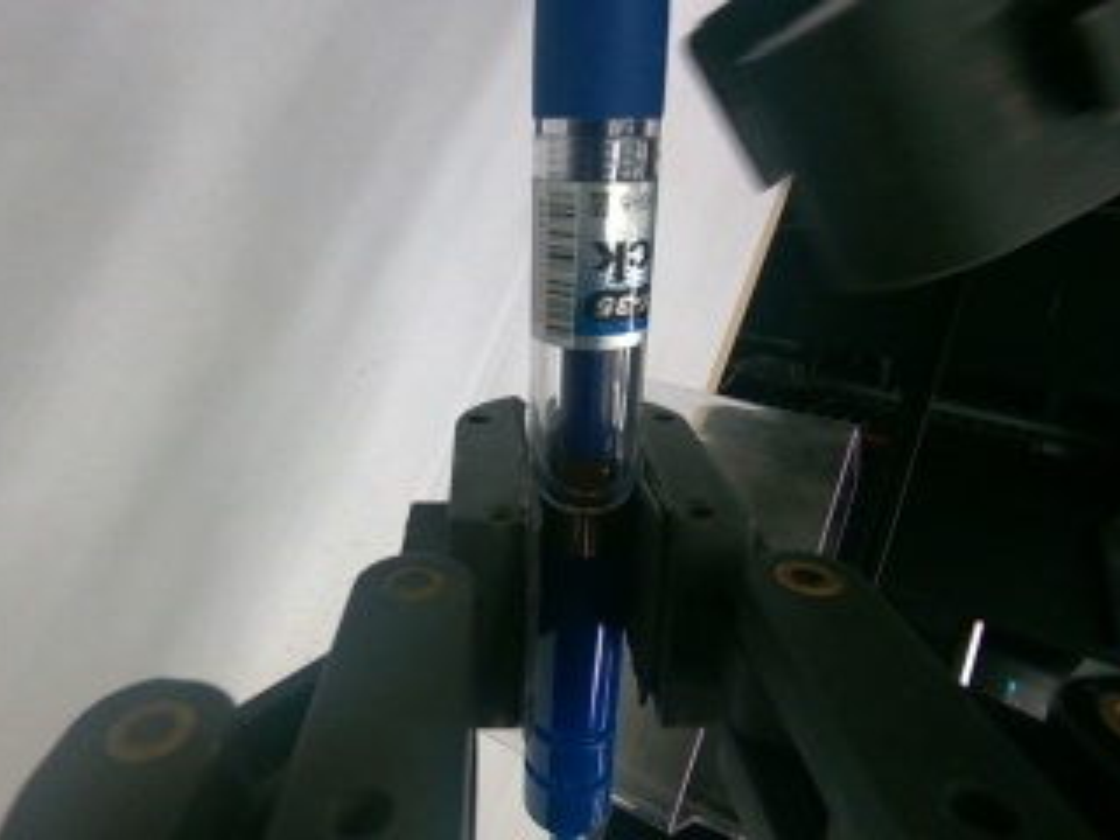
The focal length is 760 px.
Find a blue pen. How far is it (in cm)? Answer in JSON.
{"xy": [596, 36], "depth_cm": 7.5}
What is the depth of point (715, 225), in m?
0.385
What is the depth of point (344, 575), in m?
0.198
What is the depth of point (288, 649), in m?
0.187
